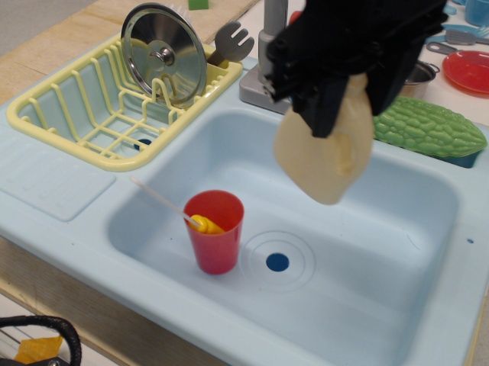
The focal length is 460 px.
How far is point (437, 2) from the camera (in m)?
0.214
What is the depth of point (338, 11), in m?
0.202
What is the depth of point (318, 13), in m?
0.208
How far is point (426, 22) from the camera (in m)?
0.232
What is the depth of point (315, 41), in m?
0.199
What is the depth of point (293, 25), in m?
0.204
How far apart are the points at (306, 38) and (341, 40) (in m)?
0.015
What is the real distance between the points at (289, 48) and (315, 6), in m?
0.030
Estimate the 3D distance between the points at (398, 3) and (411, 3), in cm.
0.9
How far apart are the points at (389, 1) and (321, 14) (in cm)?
3.1
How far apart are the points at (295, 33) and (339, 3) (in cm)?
2.3
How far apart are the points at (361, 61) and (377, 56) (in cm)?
1.0
